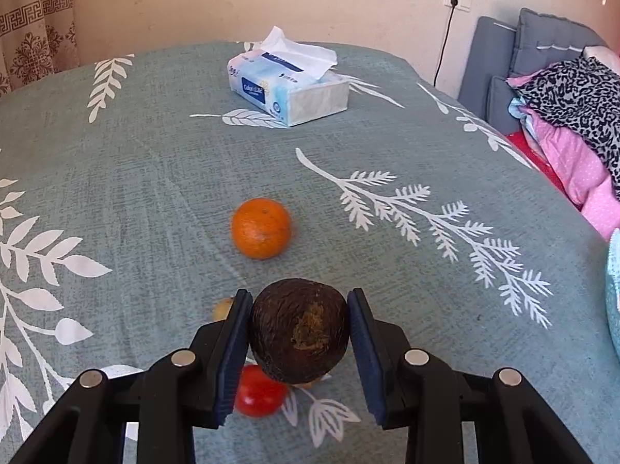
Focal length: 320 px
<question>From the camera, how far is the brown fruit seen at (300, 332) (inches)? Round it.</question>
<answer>Roughly 4 inches from the viewpoint.</answer>
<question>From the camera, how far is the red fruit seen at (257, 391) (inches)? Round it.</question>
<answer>Roughly 5 inches from the viewpoint.</answer>
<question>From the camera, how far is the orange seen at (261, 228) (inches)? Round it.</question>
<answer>Roughly 8 inches from the viewpoint.</answer>
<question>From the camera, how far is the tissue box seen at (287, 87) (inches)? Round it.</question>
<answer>Roughly 12 inches from the viewpoint.</answer>
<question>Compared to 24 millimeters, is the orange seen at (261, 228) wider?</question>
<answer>Yes</answer>
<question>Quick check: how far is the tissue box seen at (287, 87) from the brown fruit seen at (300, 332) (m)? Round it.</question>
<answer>Estimated: 0.26 meters.</answer>
